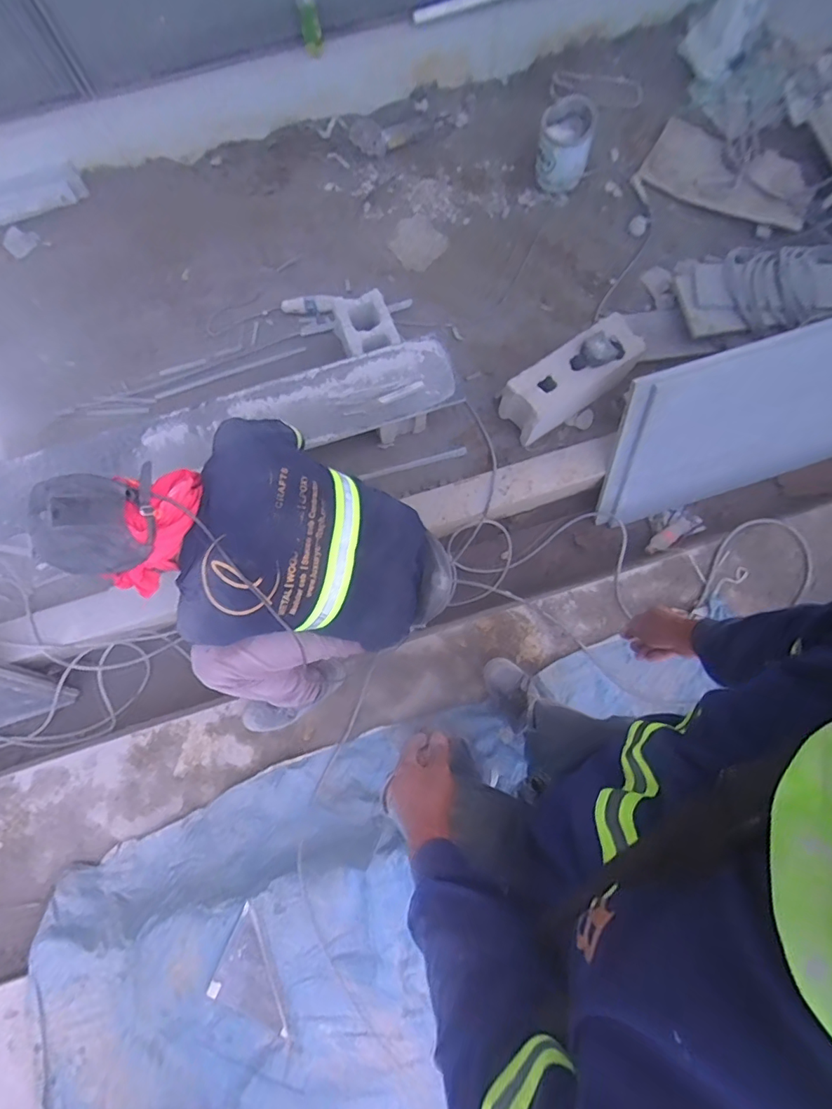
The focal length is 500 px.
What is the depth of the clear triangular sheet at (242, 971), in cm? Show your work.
Endpoints: (243, 906), (287, 1040)
Actual span ≈ 33.4 cm
Apparent span = √((287 − 243)² + (1040 − 906)²) = 141 px
Distance = focal length × actual span / apparent span = 500 × 33.4 / 141 = 118.4 cm
